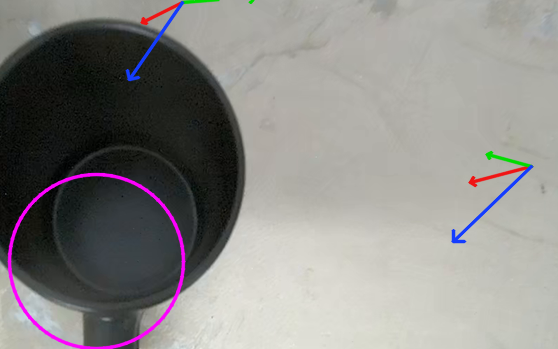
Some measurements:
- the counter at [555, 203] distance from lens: 28.5cm
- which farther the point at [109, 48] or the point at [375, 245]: The point at [375, 245]
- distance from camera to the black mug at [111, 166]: 22.2cm
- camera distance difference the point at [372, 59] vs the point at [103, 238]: 6.4cm
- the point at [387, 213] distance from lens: 25.8cm
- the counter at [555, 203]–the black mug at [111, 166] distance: 23.8cm
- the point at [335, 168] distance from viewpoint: 25.7cm
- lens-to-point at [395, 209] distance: 26.0cm
